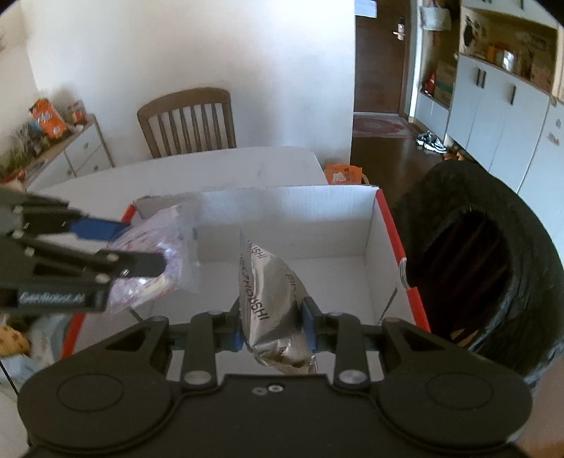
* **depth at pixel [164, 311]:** 29 cm
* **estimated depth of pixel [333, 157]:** 131 cm
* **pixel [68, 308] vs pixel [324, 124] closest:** pixel [68, 308]
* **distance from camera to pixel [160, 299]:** 30 cm
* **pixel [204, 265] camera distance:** 34 cm
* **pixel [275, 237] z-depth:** 30 cm
